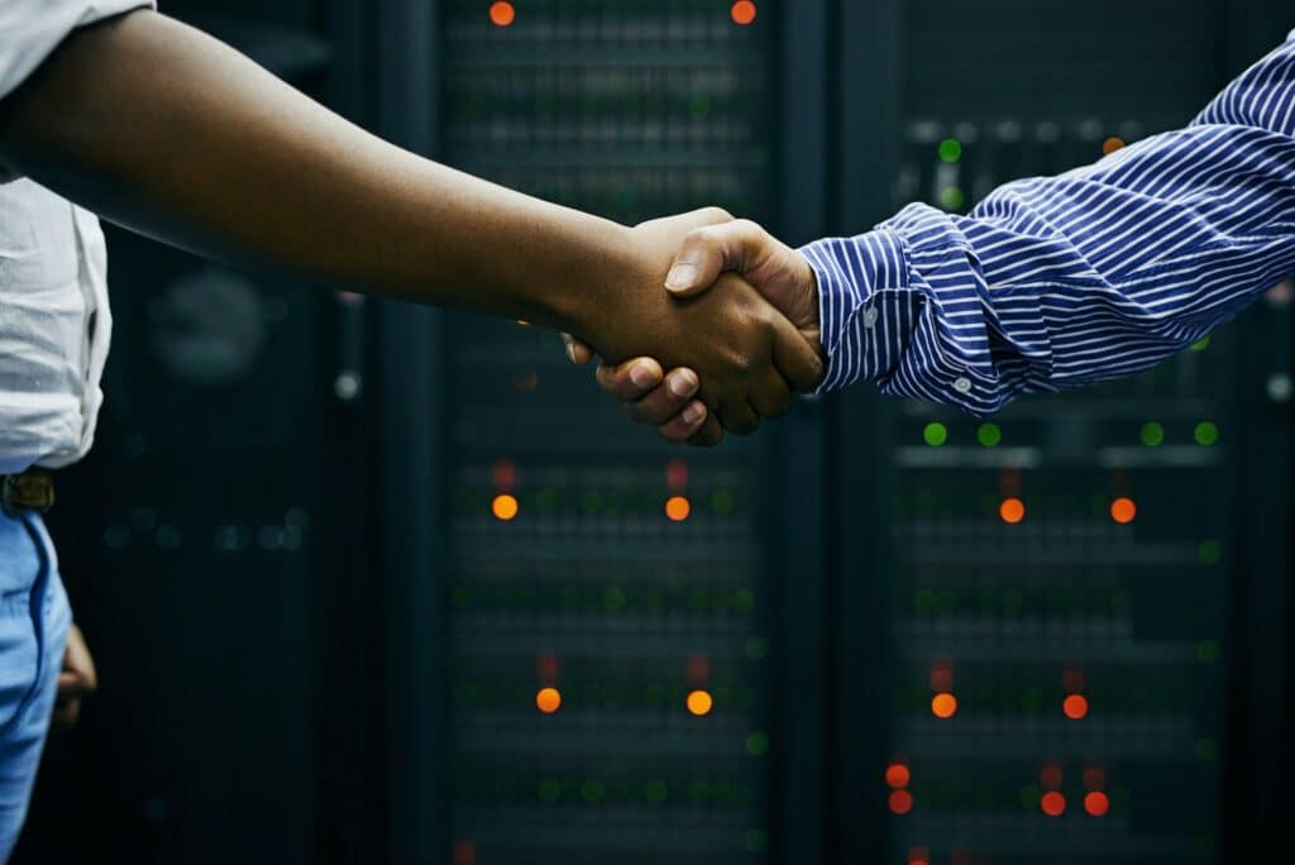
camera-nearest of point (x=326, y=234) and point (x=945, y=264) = point (x=326, y=234)
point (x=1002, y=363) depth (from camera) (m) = 0.87
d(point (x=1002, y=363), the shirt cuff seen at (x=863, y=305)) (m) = 0.09
